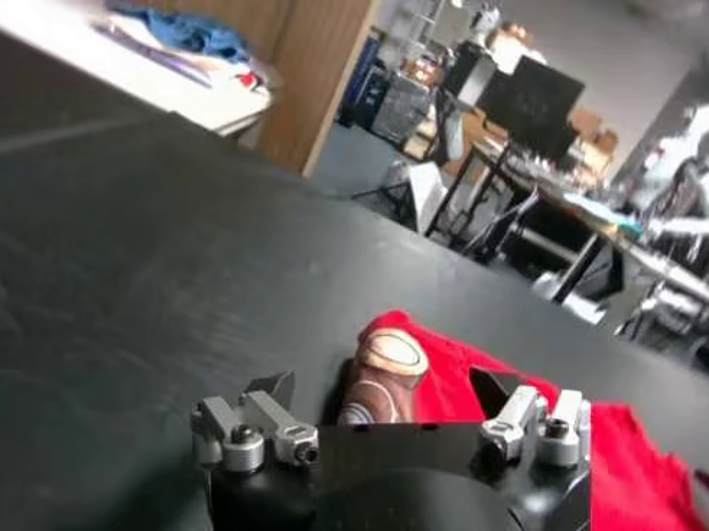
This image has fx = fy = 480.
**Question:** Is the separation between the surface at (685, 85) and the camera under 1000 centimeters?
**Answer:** Yes

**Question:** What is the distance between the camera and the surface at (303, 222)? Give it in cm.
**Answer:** 47.9 centimeters

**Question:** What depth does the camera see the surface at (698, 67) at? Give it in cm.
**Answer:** 586.1 centimeters

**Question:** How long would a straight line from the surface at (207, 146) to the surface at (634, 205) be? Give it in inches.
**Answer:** 107.6 inches

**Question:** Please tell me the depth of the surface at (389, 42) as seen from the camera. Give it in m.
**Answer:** 6.863 meters

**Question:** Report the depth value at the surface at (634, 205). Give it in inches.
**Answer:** 103.5 inches

